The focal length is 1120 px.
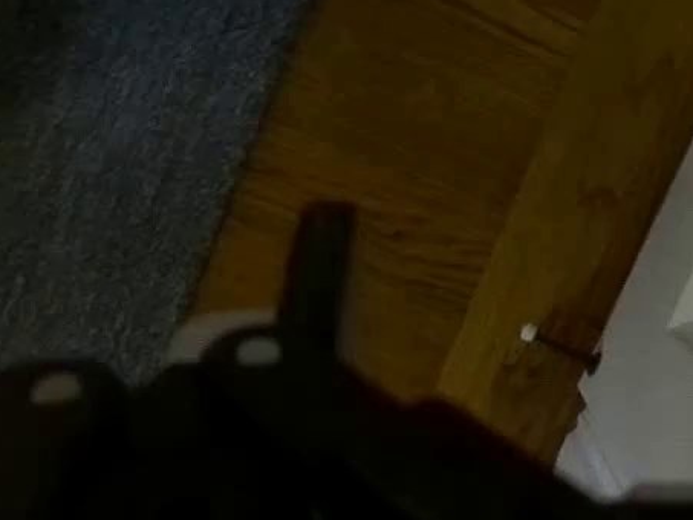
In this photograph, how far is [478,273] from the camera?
112.6cm

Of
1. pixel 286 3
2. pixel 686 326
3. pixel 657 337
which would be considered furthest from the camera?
pixel 286 3

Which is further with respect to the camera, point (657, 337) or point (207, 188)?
point (207, 188)

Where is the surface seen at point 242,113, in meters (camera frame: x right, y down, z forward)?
(-0.101, -0.145, 1.112)

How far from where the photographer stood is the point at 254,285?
1.14m

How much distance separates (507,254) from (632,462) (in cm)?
31.4

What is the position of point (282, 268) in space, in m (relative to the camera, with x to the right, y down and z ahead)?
(-0.062, 0.007, 1.132)

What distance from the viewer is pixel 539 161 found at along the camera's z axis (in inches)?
43.67

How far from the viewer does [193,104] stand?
111.2 cm

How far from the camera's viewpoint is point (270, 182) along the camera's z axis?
1122 millimetres

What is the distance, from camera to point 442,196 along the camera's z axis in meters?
1.12

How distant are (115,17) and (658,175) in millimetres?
559

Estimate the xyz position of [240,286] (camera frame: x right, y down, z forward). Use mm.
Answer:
(-102, 25, 1136)

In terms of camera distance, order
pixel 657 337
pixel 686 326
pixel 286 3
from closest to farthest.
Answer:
pixel 686 326, pixel 657 337, pixel 286 3

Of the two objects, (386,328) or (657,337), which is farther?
(386,328)

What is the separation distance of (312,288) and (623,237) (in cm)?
101.9

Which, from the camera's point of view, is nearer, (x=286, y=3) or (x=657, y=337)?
(x=657, y=337)

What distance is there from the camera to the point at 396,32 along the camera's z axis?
43.26 inches

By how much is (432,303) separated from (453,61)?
243 millimetres

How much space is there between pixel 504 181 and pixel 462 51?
5.38 inches

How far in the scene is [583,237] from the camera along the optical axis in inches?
43.93

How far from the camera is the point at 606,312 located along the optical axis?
1.12 m

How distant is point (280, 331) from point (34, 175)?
3.440ft
